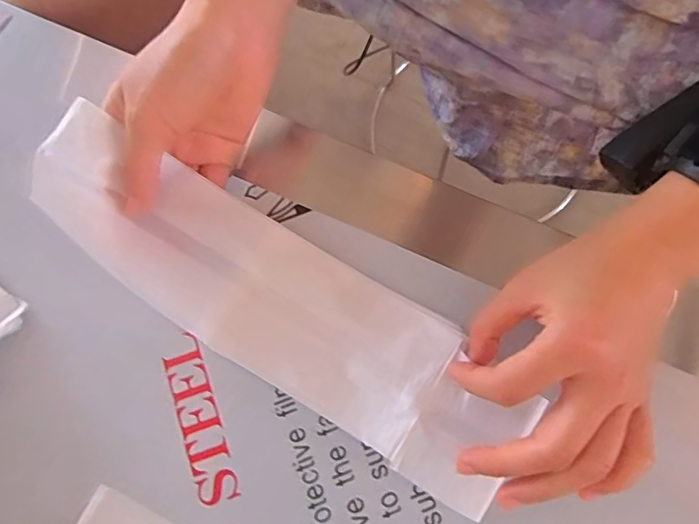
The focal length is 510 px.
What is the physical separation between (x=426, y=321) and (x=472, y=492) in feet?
0.306

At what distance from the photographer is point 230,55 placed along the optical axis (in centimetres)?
26.1

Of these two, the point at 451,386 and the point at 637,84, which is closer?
the point at 451,386

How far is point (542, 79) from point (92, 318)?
32.7cm

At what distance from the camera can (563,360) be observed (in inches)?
8.81

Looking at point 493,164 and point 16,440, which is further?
point 493,164

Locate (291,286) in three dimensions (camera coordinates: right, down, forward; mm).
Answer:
(-34, 15, 306)

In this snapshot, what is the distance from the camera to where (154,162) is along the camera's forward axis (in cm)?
27.8

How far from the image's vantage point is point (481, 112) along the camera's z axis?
457 millimetres

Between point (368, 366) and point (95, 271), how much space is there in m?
0.191

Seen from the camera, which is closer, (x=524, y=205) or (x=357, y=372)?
(x=357, y=372)

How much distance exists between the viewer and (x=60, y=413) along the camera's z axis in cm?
32.4

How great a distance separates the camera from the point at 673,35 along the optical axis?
30.2cm

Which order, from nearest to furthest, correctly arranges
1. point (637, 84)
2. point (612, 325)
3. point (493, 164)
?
point (612, 325), point (637, 84), point (493, 164)

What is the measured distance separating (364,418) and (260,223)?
0.415 feet

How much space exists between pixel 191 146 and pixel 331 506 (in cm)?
21.8

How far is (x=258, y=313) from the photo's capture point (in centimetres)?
30.1

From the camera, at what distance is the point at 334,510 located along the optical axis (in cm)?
28.6

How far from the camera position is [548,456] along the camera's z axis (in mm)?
231

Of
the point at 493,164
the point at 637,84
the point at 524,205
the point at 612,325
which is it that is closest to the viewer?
the point at 612,325

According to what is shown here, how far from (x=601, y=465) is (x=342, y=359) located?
0.141 meters

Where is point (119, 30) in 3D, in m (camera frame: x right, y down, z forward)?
(-0.191, -0.193, 0.434)

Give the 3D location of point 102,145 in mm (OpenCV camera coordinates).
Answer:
(-130, -62, 278)
